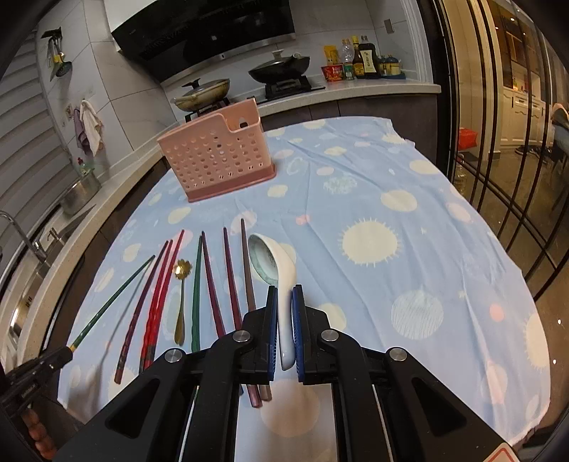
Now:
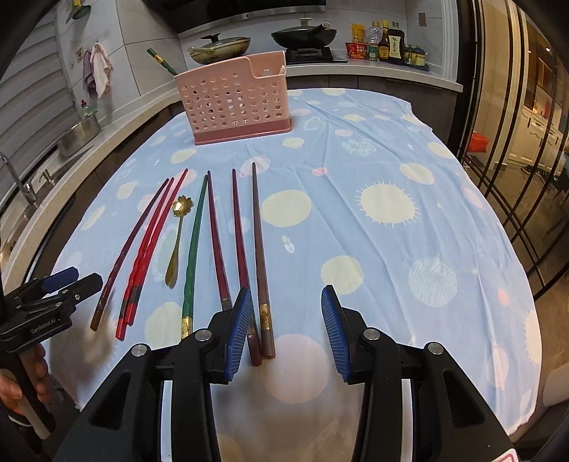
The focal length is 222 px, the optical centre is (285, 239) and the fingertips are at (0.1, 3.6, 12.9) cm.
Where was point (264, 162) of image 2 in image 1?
[251, 217]
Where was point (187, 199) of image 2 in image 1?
[185, 263]
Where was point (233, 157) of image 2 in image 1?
[223, 214]
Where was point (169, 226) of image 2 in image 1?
[173, 288]
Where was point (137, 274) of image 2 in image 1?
[150, 334]
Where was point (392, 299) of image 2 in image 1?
[374, 339]
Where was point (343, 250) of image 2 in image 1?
[326, 297]
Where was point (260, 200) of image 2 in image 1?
[250, 257]
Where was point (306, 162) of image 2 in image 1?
[289, 211]
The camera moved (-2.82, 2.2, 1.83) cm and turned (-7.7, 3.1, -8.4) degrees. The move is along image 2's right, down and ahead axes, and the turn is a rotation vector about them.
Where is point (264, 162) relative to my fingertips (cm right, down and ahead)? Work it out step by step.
In image 1: (251, 217)
Lens distortion: small
Without the rotation = (251, 217) rotated by (7.7, -3.1, 8.4) degrees = (244, 180)
Parallax in x = 244 - 264 = -20 px
Pixels from centre = 244 - 285 = -41 px
Depth = (focal length * move right - pixels from centre * move ahead) / parallax = (222 * (-2.82) - (-41) * 1.83) / (-20) = (-626.04 - (-75.03)) / (-20) = -551.01 / (-20) = 27.6 cm
Right of the camera: about -2.8 cm
Down from the camera: about -9.9 cm
From the fingertips = (right, down, depth) - fingertips = (-2.8, -9.9, 27.6) - (0.1, 3.6, 12.9) = (-2.9, -13.5, 14.7) cm
Between the fingers? no
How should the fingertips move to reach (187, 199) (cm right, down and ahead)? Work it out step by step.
In image 1: (185, 263)
Lens distortion: too large to triangulate
Depth by eye: about 24.1 cm
Right of the camera: about -11.7 cm
Down from the camera: about -4.7 cm
From the fingertips = (right, down, depth) - fingertips = (-11.7, -4.7, 24.1) - (0.1, 3.6, 12.9) = (-11.8, -8.3, 11.2) cm
Between the fingers? no
